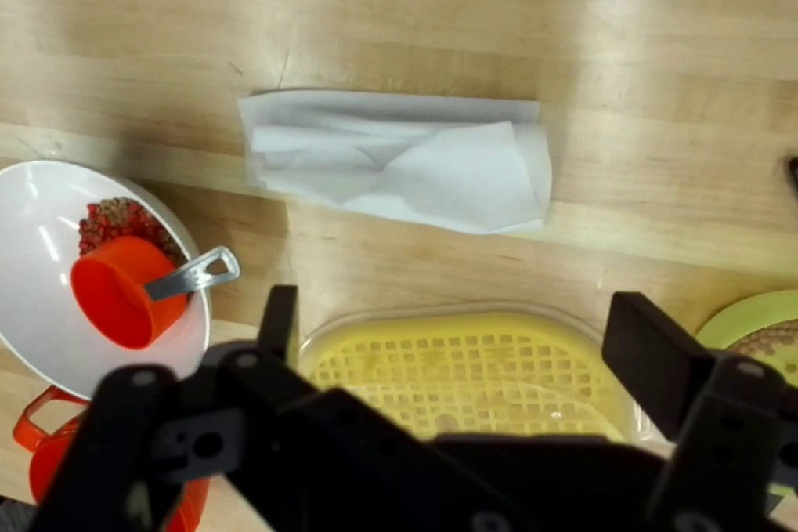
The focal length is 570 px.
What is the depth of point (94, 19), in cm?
36.5
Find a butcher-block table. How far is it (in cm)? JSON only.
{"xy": [445, 24], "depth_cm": 31.4}
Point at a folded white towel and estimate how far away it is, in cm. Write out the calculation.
Location: (397, 163)
Opposite edges: (246, 152), (551, 170)
Span in the image = sqrt((551 - 246)**2 + (170 - 152)**2) = 306 px
Physical span ~ 18.7 cm
Distance = focal length * physical span / span in the image = 570 * 18.7 / 306 = 34.8 cm
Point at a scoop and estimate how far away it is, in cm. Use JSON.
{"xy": [117, 305], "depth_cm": 41.3}
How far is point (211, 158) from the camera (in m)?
0.385
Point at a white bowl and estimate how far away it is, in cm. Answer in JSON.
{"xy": [23, 257], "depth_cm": 40.2}
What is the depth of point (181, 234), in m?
0.336
